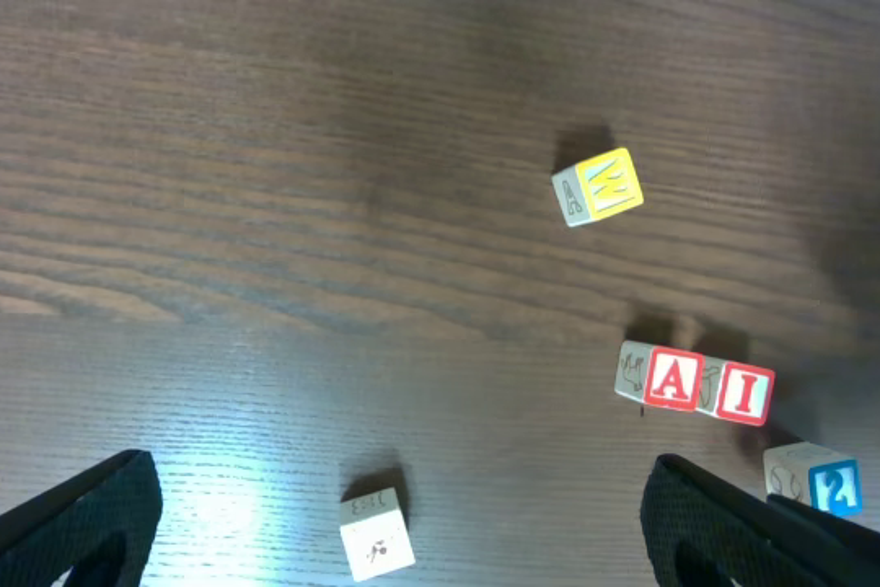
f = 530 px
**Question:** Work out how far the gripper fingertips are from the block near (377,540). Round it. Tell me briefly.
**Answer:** I'd put it at 18 cm.

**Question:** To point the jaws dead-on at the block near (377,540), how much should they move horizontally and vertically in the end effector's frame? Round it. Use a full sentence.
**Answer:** The gripper should go 1 cm to the left and 15 cm down.

